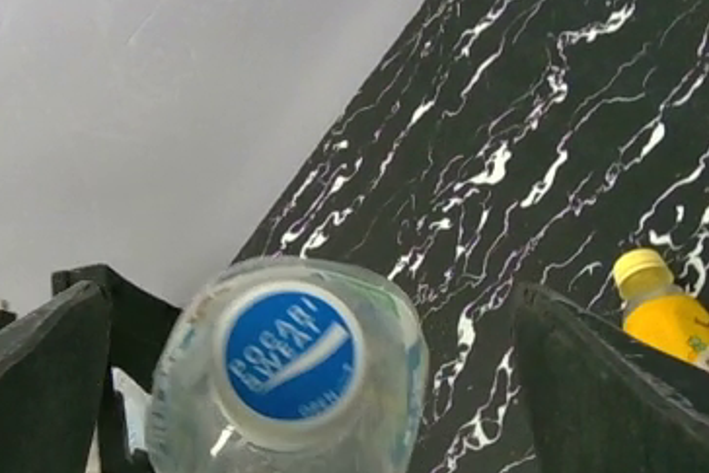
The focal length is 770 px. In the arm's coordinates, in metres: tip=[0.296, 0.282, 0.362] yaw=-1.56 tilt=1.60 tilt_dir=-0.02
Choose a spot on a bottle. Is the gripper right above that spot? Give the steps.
Bottle: pixel (291, 372)
Spot straight below the gripper: (314, 306)
Error right in the picture ~ -0.003 m
Error up in the picture ~ -0.014 m
Picture right, in the arm's axes = (cos(yaw), sin(yaw)) = (cos(-1.56), sin(-1.56)) = (0.011, -1.000)
Picture up, in the arm's axes = (-sin(yaw), cos(yaw)) = (1.000, 0.011)
Move = error right * picture right + error up * picture up = -0.003 * (0.011, -1.000) + (-0.014) * (1.000, 0.011) = (-0.014, 0.003) m
Target = tip + move = (0.296, 0.282) + (-0.014, 0.003) = (0.282, 0.285) m
Length of the move = sqrt((-0.014)**2 + 0.003**2) = 0.014 m
Lined up (within 0.02 m)? 0.014 < 0.02, so yes
